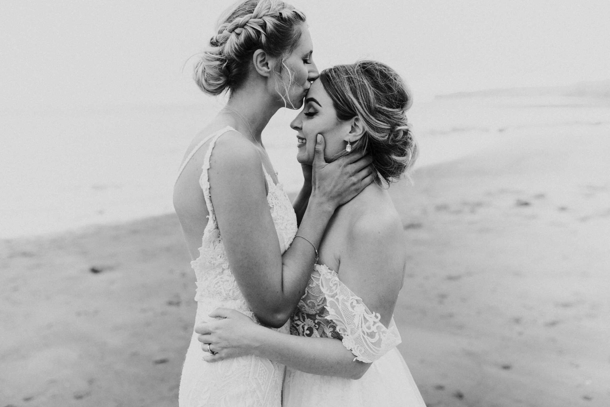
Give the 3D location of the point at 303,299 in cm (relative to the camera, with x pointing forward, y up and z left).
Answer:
(255, -44, 0)

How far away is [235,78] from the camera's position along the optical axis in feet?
8.57

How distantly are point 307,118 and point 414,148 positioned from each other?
0.56m

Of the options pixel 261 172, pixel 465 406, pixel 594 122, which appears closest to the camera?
pixel 261 172

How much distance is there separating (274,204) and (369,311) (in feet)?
2.06

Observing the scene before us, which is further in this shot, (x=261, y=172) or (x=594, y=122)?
(x=594, y=122)

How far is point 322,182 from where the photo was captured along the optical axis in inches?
99.3

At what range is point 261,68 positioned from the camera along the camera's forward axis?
2531mm

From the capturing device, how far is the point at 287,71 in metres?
2.57

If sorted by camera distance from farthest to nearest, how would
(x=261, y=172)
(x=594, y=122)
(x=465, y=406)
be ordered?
1. (x=594, y=122)
2. (x=465, y=406)
3. (x=261, y=172)

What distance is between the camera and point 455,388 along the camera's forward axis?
4.75 m

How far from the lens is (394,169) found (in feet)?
8.64

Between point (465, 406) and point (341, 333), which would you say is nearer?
point (341, 333)

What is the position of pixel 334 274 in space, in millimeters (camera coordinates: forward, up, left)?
(2449, -314, -130)

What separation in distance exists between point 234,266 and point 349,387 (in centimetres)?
82

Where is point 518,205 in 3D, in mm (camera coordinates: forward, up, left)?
(9953, -43, -3857)

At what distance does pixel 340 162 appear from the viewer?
255 centimetres

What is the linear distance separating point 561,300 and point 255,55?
524 centimetres

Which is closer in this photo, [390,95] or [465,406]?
[390,95]

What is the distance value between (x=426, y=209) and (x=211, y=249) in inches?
313

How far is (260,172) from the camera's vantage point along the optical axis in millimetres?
2254

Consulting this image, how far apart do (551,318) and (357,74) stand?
4.46 m

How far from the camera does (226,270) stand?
2414 millimetres
